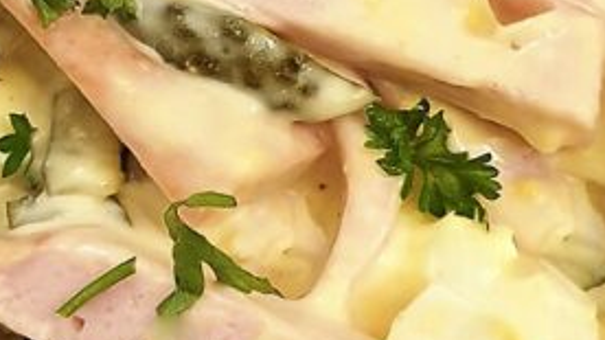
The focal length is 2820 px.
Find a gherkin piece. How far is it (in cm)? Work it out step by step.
Position in the image: (240, 53)
Edges: (134, 1), (356, 108)
Apparent size = √((356 - 134)² + (108 - 1)²) = 246 px
True size ≈ 2.1 cm
Distance = focal length × true size / apparent size = 2820 × 2.1 / 246 = 24.1 cm
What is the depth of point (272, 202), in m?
0.25
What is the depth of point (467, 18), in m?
0.25
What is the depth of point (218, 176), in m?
0.24
